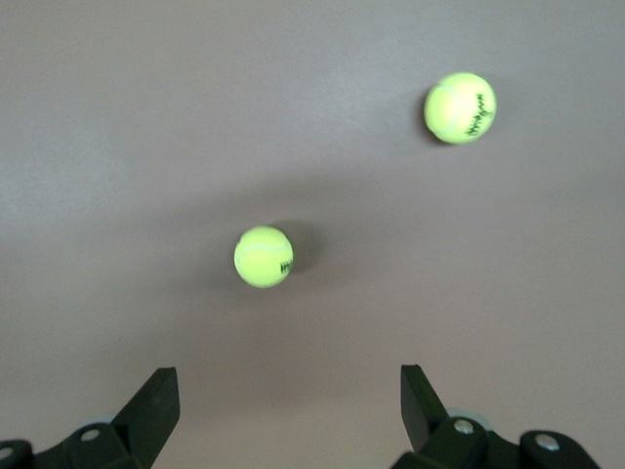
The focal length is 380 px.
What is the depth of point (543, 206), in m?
0.45
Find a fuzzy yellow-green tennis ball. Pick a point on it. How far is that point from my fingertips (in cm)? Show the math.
Where the fingertips would meet: at (290, 373), depth ~ 16.4 cm
Fuzzy yellow-green tennis ball: at (461, 105), depth ~ 37.2 cm
Ahead = object depth - fingertip depth = 37.2 - 16.4 = 20.8 cm
Right of the fingertips ~ 15.6 cm
Down from the fingertips ~ -19.0 cm
Total distance = sqrt(ahead**2 + right**2 + down**2) = sqrt(20.8**2 + 15.6**2 + (-19.0)**2) = 32.2 cm
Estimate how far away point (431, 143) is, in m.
0.43
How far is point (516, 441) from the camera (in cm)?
52.8
